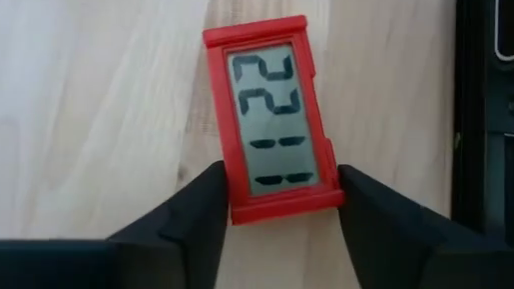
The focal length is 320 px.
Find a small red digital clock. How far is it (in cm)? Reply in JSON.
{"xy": [280, 164], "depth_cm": 9.5}
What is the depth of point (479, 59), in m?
0.10
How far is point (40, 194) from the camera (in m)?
0.10
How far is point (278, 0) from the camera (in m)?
0.12
